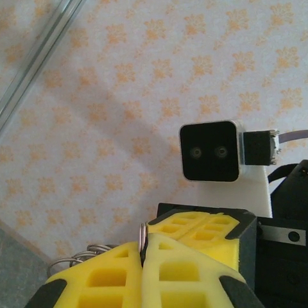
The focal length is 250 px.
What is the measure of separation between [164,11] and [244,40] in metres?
0.199

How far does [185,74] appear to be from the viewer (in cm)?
61.5

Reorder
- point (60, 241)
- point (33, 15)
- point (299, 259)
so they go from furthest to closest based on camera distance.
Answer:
1. point (60, 241)
2. point (33, 15)
3. point (299, 259)

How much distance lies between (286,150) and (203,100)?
234 mm

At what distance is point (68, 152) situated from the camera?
662mm

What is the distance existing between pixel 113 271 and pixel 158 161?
58.4 centimetres

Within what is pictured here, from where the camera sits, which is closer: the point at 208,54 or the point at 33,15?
the point at 33,15

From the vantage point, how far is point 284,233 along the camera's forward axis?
0.503ft

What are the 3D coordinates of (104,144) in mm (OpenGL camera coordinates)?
(-129, 24, -654)

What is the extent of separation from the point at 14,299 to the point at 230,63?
0.719 meters

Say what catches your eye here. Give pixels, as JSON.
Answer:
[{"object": "keyring", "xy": [143, 233]}]

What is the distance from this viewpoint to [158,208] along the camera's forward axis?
0.629 ft

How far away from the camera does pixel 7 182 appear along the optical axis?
68.4cm

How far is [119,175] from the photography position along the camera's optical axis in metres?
0.665

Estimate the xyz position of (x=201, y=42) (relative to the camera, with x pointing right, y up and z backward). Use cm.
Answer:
(11.2, 26.4, -60.0)

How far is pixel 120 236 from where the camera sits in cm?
69.1

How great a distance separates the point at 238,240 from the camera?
0.110m

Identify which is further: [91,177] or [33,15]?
[91,177]
